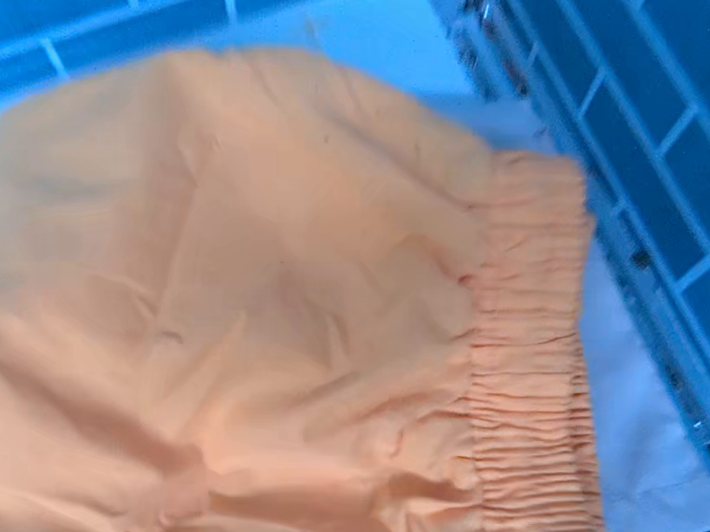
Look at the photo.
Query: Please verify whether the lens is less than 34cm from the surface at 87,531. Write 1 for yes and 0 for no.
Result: 1
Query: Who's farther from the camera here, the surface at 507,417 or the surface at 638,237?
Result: the surface at 638,237
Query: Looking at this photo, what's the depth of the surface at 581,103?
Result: approximately 40.4cm
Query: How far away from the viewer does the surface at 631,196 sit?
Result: approximately 38.1cm
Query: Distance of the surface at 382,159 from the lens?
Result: approximately 28.1cm
